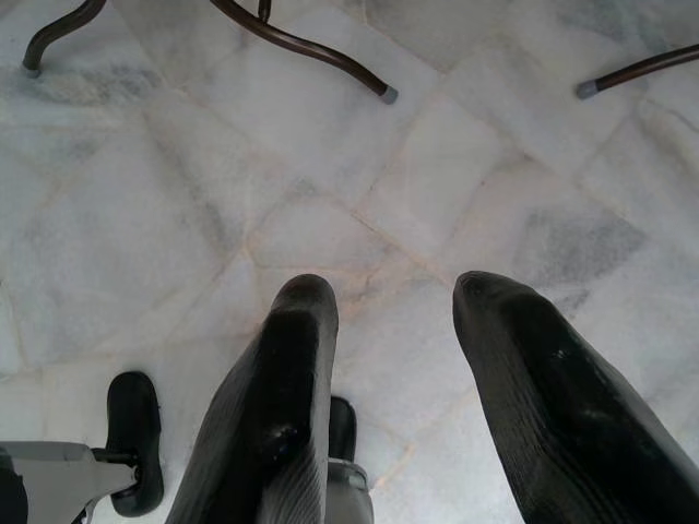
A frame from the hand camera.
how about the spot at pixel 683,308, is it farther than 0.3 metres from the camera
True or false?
True.

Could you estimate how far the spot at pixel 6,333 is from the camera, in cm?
About 69.5 centimetres.

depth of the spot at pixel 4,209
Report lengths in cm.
About 73.7 centimetres.

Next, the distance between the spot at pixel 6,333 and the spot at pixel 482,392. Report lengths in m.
About 0.839 metres.

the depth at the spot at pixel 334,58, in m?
About 0.673 metres.

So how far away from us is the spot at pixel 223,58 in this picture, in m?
About 0.788 metres.

